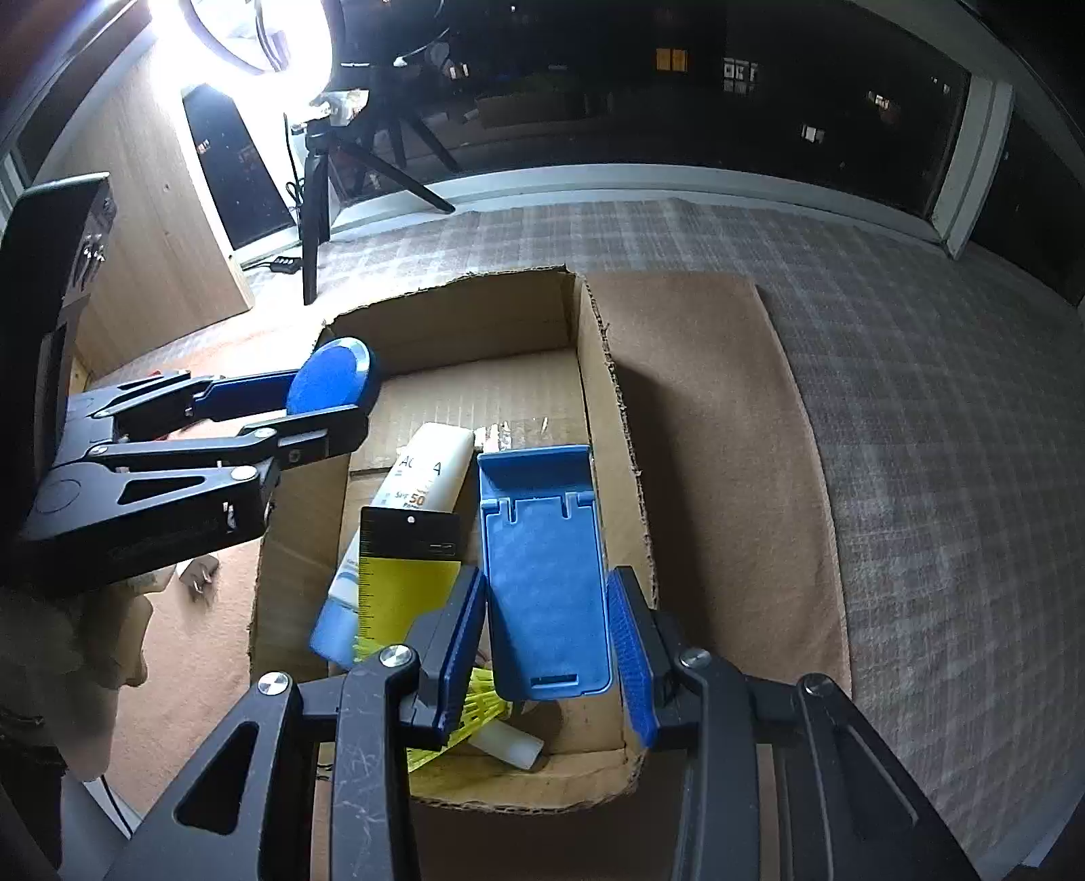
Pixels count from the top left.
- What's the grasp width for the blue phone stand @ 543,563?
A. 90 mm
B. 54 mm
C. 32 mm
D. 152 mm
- C
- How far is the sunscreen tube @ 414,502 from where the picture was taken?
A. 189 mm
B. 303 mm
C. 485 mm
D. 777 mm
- A
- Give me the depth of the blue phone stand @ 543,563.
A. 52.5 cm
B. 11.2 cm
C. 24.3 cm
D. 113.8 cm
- B
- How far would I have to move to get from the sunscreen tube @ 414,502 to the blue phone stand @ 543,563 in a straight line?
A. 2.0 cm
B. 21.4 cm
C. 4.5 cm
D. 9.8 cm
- D
